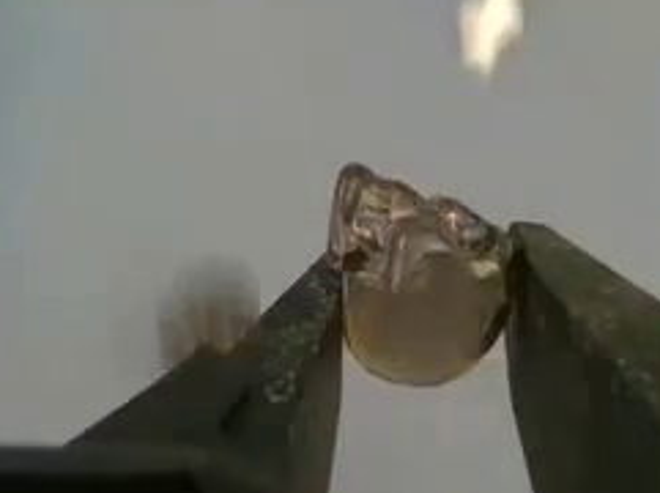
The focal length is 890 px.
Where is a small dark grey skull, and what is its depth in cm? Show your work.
Location: (417, 280)
Opposite edges: (419, 193), (419, 384)
Span in the image = 384 - 193 = 191 px
Real span: about 2.2 cm
Distance from the camera = focal length * real span / span in the image = 890 * 2.2 / 191 = 10.3 cm
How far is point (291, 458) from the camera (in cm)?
5.9
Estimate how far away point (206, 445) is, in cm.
5.7
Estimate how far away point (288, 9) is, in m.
0.24
